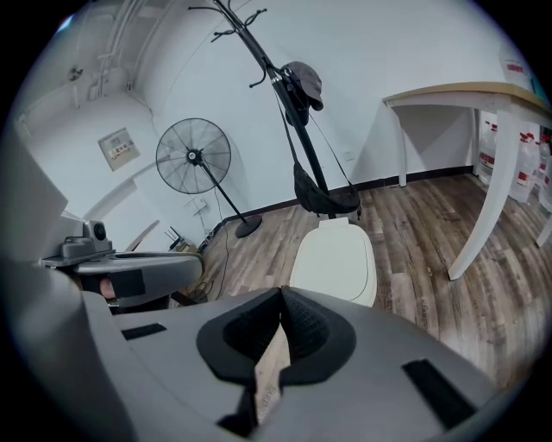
Query: When you look at this photo, can you tell me which of the two, the spot at pixel <372, 277> or the spot at pixel <285, 250>, is positioned farther away from the camera that took it?
Result: the spot at pixel <285, 250>
Query: For the spot at pixel <339, 278> and the spot at pixel <332, 152>, which is farther from the camera?
Result: the spot at pixel <332, 152>
Query: What's nearer the camera in this picture, the spot at pixel <394, 179> or the spot at pixel <344, 276>?
Result: the spot at pixel <344, 276>
Query: Can you tell how far the spot at pixel <180, 140> is from the camera?
Result: 1014 mm
